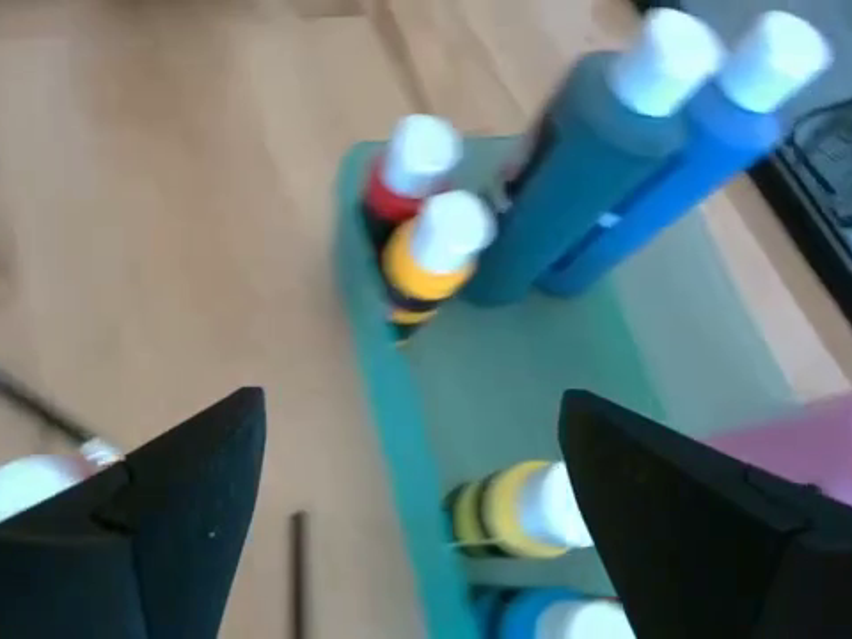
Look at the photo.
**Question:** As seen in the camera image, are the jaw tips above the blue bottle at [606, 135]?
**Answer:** Nope.

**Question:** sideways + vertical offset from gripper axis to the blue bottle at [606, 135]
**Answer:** Right: 7.4 cm, then up: 4.4 cm.

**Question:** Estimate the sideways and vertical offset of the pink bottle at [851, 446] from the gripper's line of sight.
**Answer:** Right: 13.8 cm, then down: 4.4 cm.

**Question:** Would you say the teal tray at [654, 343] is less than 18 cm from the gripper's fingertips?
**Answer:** Nope.

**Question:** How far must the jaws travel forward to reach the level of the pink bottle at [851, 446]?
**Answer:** 5.4 cm.

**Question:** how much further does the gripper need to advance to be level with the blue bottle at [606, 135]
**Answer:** 11.5 cm.

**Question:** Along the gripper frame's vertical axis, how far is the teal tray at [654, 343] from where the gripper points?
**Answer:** Down: 7.9 cm.

